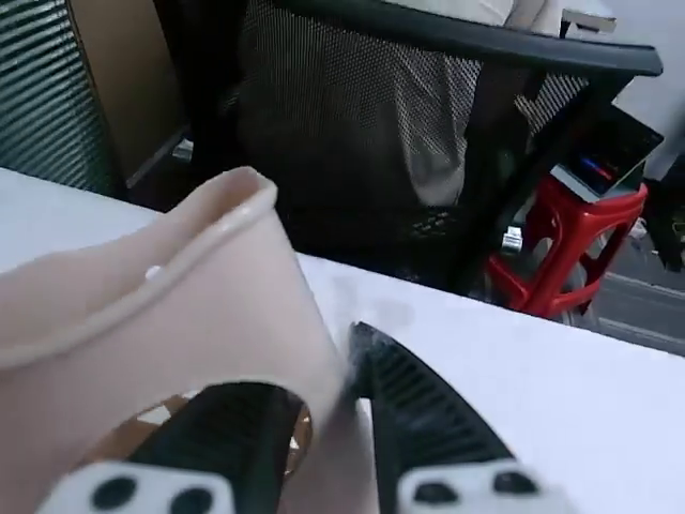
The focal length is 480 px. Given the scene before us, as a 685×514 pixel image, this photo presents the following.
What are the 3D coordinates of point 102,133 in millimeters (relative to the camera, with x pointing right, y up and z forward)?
(-579, 286, 1117)

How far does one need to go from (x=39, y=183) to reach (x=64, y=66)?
70.1cm

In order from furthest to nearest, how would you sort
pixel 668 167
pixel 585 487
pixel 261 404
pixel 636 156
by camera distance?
pixel 668 167
pixel 636 156
pixel 585 487
pixel 261 404

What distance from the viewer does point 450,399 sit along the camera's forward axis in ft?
0.337

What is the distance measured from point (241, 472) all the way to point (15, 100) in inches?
42.27

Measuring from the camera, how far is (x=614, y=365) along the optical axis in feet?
1.246

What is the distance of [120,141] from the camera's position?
1.178 meters

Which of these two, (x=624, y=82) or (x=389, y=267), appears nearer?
(x=624, y=82)

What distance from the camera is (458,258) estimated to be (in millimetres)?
707

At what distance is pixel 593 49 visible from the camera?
36.5 centimetres

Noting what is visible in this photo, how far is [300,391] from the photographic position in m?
0.116

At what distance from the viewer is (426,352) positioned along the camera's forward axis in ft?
1.175

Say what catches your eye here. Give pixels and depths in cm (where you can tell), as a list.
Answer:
- black chair (427, 129)
- red stool (566, 246): 121.3 cm
- basket wall (162, 311)

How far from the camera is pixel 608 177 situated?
44.89 inches

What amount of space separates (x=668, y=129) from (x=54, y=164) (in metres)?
2.002

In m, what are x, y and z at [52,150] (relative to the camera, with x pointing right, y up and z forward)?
(-0.630, 0.224, 1.016)

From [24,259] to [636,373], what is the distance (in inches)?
18.64

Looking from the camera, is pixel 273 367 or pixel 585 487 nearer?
pixel 273 367
